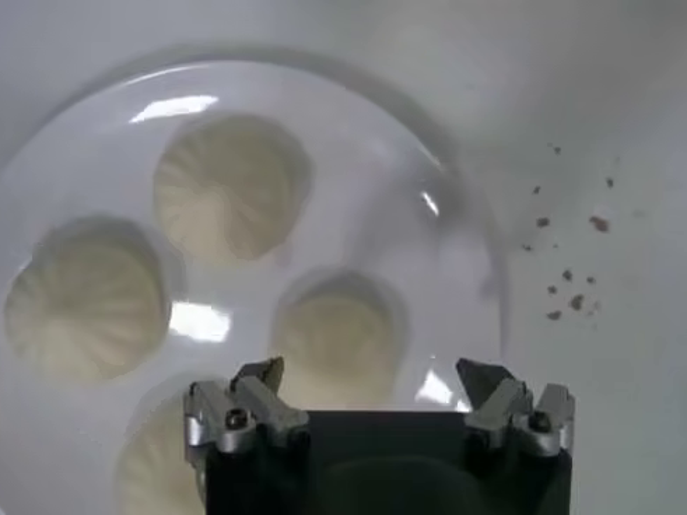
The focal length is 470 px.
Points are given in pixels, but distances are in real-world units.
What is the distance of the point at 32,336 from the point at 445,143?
259 mm

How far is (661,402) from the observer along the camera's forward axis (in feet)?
1.055

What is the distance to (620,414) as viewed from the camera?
0.319m

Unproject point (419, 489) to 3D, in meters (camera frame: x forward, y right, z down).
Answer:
(0.129, 0.021, 0.065)

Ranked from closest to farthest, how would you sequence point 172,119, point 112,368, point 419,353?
point 112,368 → point 172,119 → point 419,353

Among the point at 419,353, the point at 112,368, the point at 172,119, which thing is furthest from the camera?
the point at 419,353

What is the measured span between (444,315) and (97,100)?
0.239m

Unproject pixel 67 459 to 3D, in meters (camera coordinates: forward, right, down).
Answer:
(0.276, -0.165, 0.121)

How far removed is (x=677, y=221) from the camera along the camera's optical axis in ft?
1.043

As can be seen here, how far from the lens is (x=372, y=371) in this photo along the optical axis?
0.975 ft

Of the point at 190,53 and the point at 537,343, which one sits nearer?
the point at 190,53

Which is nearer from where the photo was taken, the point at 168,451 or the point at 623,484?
the point at 168,451

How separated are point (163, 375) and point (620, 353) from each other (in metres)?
0.306

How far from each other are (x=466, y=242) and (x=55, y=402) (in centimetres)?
26.5

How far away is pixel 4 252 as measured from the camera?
0.850 feet

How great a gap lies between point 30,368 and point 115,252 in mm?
88

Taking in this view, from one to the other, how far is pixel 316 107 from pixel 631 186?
0.221 metres

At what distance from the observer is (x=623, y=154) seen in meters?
0.313

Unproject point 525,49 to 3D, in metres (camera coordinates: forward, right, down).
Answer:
(0.305, 0.120, -0.137)

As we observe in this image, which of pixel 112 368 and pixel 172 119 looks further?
pixel 172 119

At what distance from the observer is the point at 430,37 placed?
299mm

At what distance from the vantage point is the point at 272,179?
28.1cm

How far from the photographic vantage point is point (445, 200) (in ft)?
0.917
